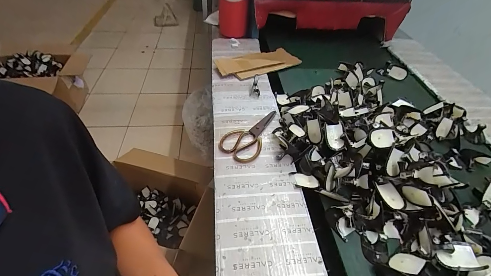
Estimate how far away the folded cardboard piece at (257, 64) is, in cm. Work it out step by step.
Edge pixels: (218, 71), (298, 58)
Actual size ~ 30.4 cm
Size in pixels = sqrt((298 - 218)**2 + (71 - 58)**2) = 81 px
Focal length ~ 240 px
Distance = focal length * actual size / size in pixels = 240 * 30.4 / 81 = 90.1 cm
